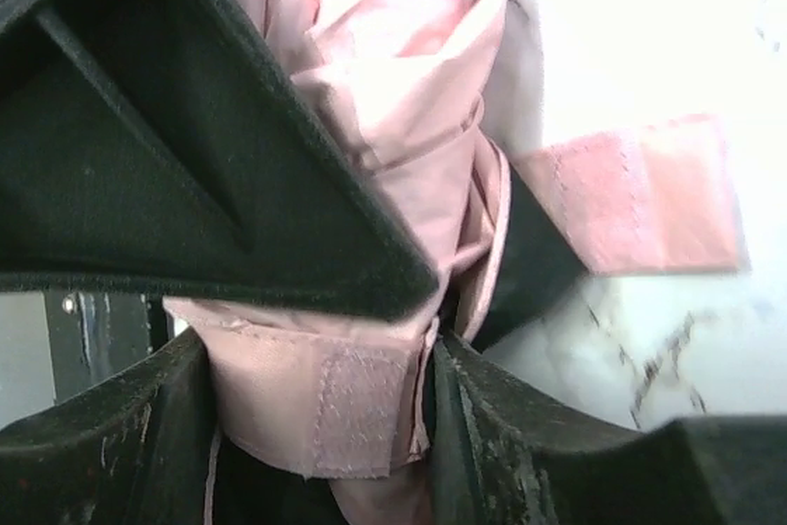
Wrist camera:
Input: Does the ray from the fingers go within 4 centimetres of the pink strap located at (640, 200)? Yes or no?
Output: no
